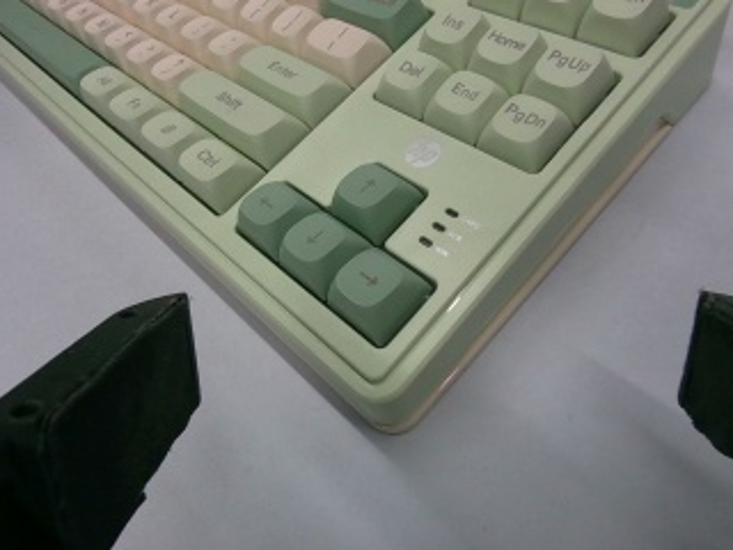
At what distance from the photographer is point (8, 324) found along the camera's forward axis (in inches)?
6.63

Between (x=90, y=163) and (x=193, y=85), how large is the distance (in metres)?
0.066

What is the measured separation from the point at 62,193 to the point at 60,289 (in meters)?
0.049

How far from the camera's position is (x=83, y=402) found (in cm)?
6.4

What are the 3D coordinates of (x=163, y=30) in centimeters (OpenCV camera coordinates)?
(-7.7, -9.3, 19.2)

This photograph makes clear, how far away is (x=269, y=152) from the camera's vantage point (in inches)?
5.72

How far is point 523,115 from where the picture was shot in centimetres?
12.2

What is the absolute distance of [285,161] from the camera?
14.5cm

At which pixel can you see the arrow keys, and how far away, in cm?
[326,246], 11.8 cm

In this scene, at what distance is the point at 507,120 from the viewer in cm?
12.3

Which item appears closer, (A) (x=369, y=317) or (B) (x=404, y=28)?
(A) (x=369, y=317)

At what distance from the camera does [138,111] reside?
0.547 feet

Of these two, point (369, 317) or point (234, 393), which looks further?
point (234, 393)

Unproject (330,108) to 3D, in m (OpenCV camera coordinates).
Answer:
(-0.010, -0.050, 0.151)

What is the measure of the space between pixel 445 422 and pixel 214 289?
0.081 m

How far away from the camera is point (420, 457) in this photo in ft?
0.380

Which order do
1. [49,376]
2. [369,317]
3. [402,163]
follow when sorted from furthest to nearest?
[402,163] > [369,317] > [49,376]

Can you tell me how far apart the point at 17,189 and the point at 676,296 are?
0.239 m
